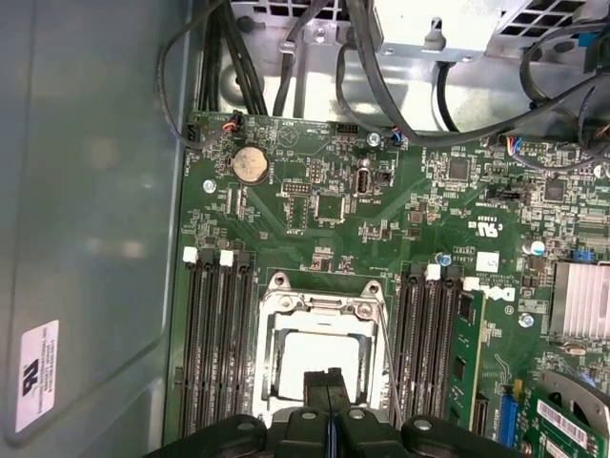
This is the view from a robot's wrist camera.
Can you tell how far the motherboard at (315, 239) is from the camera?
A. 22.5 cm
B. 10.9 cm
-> A
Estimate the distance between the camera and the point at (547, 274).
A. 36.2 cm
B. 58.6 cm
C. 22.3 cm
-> C
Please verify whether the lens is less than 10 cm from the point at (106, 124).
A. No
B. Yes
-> A
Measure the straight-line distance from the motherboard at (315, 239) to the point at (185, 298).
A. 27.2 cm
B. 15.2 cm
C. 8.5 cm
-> C
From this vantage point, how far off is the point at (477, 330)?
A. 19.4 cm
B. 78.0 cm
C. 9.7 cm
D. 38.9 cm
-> A
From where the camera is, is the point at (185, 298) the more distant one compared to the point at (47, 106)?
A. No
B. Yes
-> B
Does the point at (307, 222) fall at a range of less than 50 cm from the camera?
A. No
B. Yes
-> B
